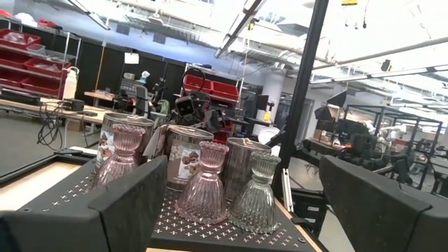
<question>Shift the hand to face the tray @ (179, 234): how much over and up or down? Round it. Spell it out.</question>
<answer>Left: six centimetres / down: thirteen centimetres</answer>
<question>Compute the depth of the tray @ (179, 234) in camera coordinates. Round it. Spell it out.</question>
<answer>Twenty-four centimetres</answer>
